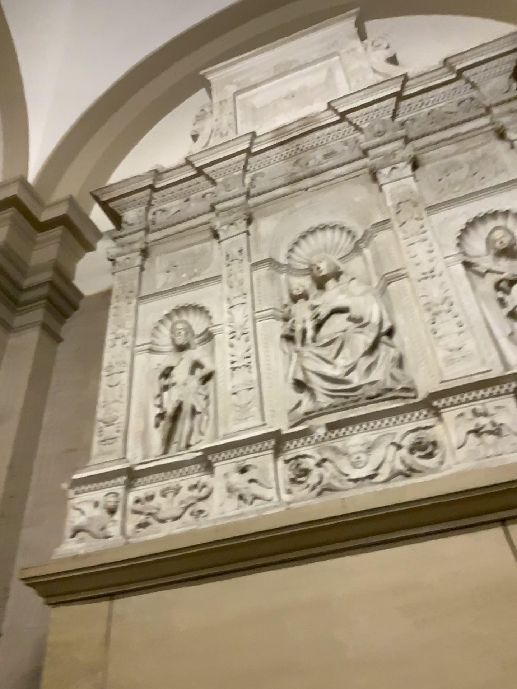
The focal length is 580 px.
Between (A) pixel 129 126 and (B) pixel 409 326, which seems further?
(A) pixel 129 126

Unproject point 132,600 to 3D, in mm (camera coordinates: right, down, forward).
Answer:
(-399, 804, 1809)

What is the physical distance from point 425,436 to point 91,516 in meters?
1.18

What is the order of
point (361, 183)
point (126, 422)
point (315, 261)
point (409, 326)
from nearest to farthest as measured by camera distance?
point (409, 326) < point (126, 422) < point (315, 261) < point (361, 183)

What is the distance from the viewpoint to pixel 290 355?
2.23 m

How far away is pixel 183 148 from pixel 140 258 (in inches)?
31.0

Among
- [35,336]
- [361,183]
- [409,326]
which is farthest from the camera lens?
[35,336]

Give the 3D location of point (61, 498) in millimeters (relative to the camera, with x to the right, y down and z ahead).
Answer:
(-835, 656, 2447)

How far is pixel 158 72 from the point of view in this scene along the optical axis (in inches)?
158

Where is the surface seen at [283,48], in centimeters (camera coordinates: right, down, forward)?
(14, -179, 353)

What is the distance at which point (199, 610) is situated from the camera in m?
1.72

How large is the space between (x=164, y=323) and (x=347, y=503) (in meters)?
1.32

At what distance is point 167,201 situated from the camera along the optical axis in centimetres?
311

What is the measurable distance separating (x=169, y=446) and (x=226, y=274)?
85 cm

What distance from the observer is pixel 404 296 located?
2.22 metres

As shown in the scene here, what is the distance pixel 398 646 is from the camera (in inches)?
58.5

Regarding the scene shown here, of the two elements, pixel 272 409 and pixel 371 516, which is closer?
pixel 371 516

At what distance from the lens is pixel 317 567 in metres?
1.67

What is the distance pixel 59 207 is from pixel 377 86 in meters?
1.87

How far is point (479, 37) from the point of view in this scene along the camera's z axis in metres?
3.26

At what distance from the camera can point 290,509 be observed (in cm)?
172

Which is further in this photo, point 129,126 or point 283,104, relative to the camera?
point 129,126

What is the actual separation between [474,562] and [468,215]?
142 cm
